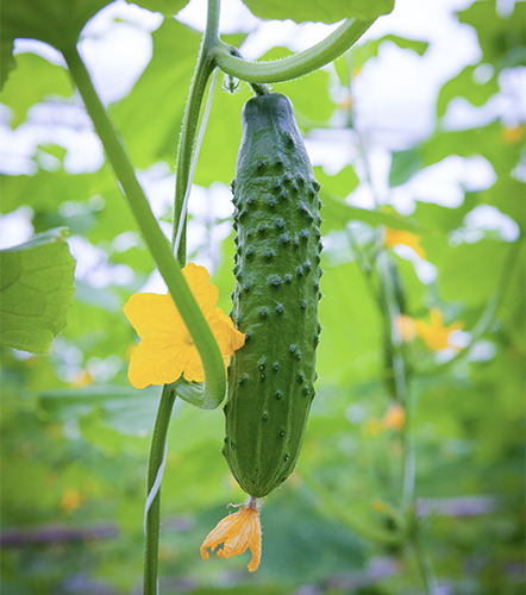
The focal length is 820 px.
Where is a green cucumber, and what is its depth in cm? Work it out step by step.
Pixel: (273, 296)
Endpoints: (262, 496), (276, 93)
Apparent size = √((276 - 262)² + (496 - 93)²) = 403 px
Real size ≈ 13.1 cm
Distance from the camera = focal length · real size / apparent size = 820 · 13.1 / 403 = 26.7 cm
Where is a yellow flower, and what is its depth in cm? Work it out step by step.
Pixel: (174, 333)
Endpoints: (130, 380), (218, 292)
Apparent size = √((218 - 130)² + (380 - 292)²) = 124 px
Real size ≈ 3.9 cm
Distance from the camera = focal length · real size / apparent size = 820 · 3.9 / 124 = 25.8 cm
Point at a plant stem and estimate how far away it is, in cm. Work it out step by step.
Pixel: (150, 231)
Endpoints: (69, 50), (224, 393)
Apparent size = √((224 - 69)² + (393 - 50)²) = 376 px
Real size ≈ 10.9 cm
Distance from the camera = focal length · real size / apparent size = 820 · 10.9 / 376 = 23.8 cm
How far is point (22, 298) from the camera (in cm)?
27.2
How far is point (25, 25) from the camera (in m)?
0.25
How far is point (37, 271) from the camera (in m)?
0.27
